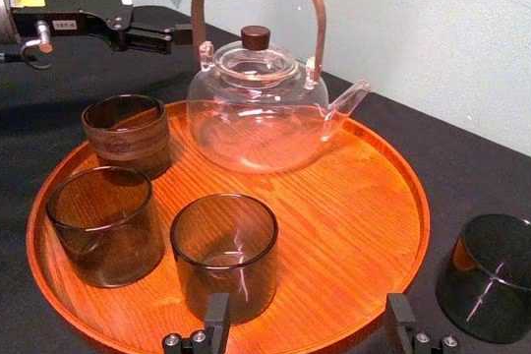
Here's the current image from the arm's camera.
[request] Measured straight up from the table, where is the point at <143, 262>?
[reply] About 1.9 centimeters.
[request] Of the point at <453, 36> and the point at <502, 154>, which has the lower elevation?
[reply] The point at <502, 154>.
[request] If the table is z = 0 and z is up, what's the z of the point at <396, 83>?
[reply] About 1.9 centimeters.
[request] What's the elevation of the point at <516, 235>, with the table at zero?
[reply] About 4.4 centimeters.
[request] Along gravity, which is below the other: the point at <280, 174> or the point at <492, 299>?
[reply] The point at <280, 174>.
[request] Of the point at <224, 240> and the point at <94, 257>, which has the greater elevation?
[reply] The point at <94, 257>.
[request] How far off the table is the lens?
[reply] About 23.2 centimeters.
